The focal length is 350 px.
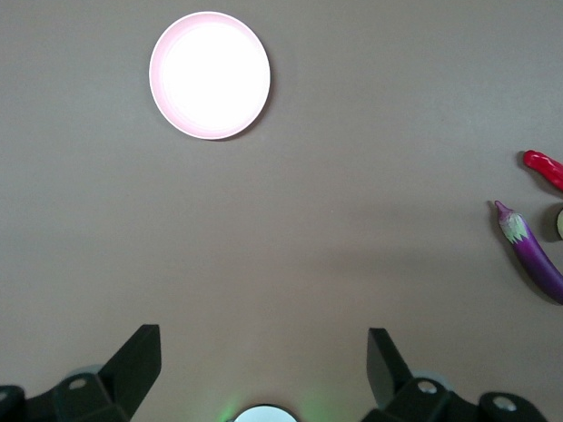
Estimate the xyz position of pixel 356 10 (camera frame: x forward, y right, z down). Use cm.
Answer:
(56.8, 12.1, -32.5)

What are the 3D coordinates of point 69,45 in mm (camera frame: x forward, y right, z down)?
(598, -358, -279)

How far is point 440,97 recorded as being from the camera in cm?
58.4

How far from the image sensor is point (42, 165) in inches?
25.00

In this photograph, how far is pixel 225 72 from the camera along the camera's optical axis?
0.586m

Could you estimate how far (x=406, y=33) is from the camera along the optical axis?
569 mm

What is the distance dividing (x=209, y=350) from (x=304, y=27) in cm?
60.8

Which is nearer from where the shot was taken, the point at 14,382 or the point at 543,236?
the point at 543,236

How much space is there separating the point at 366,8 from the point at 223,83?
0.857 ft

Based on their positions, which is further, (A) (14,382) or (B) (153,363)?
(A) (14,382)

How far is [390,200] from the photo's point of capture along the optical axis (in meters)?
0.616

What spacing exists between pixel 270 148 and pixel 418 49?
292mm

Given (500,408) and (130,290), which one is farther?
(130,290)

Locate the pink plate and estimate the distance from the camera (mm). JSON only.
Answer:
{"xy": [210, 75], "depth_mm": 588}

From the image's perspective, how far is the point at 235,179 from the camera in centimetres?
62.2

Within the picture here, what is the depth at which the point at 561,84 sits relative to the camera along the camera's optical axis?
57.1 cm

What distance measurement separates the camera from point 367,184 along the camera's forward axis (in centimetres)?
61.3

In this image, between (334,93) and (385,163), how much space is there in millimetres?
148
